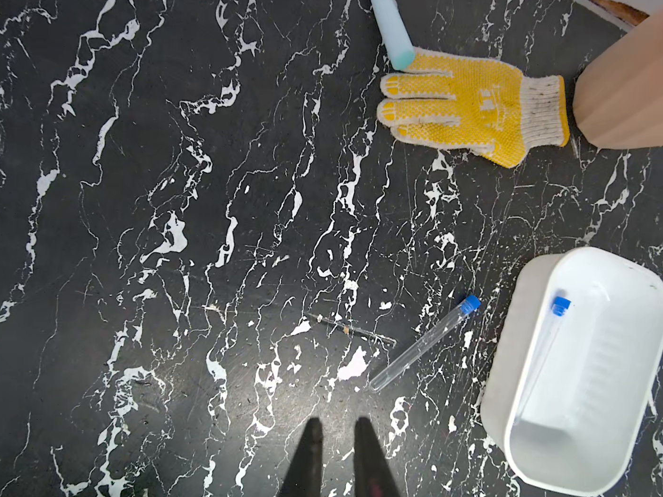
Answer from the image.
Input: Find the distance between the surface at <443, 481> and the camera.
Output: 38.0 centimeters.
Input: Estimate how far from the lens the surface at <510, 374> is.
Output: 34.2 centimeters.
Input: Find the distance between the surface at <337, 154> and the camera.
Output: 35.3 centimeters.
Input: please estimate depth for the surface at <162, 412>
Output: 33.2 centimeters.
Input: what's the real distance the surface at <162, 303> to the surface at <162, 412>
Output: 10.8 centimeters.
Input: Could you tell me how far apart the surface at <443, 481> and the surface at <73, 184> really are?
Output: 51.1 centimeters.
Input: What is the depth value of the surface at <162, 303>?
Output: 33.0 centimeters.
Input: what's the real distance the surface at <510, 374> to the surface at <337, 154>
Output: 29.7 centimeters.
